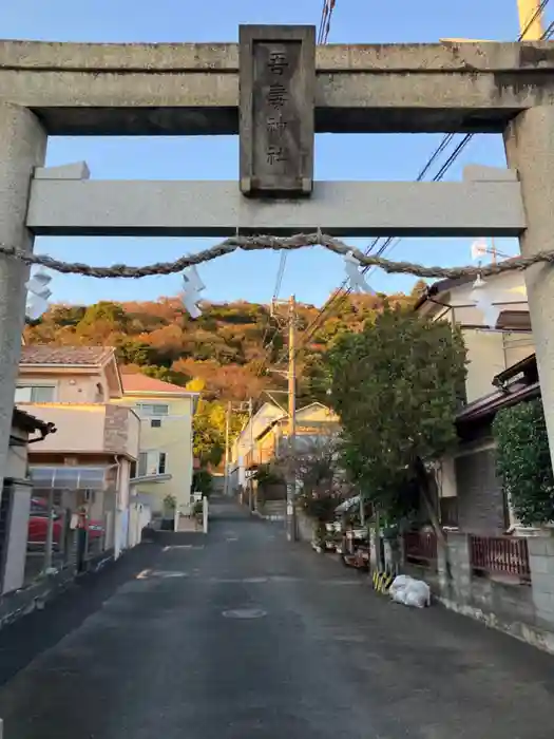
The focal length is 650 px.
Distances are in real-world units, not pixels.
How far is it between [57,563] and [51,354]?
453 inches

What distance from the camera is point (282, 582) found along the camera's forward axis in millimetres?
17438

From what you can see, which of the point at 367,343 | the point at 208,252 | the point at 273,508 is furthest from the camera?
the point at 273,508

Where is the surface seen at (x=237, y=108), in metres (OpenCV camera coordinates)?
(-0.32, -2.14, 5.32)

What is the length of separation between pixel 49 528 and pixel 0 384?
33.0 ft

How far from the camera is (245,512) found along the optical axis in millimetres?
50750

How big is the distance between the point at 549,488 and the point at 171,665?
5.43 metres

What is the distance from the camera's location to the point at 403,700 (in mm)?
6605

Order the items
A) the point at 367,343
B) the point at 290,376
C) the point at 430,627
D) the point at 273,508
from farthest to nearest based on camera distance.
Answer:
1. the point at 273,508
2. the point at 290,376
3. the point at 367,343
4. the point at 430,627

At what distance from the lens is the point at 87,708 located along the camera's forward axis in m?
6.27

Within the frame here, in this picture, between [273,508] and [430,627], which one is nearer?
[430,627]

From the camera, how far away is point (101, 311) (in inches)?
2876

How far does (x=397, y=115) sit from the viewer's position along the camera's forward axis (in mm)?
5453

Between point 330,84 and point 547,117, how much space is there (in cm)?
176

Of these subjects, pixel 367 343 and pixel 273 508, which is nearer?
pixel 367 343

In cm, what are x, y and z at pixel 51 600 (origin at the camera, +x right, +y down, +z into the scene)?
(-473, 483, 1362)

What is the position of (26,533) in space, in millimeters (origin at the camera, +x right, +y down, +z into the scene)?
(-4832, 3170, 12570)

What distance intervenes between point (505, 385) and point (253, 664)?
647cm

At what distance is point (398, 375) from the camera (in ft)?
44.5

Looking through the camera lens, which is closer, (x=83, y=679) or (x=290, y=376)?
(x=83, y=679)

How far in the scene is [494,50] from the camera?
5.38m

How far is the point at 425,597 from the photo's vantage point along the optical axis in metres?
13.1

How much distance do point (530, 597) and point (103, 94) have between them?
8640 mm
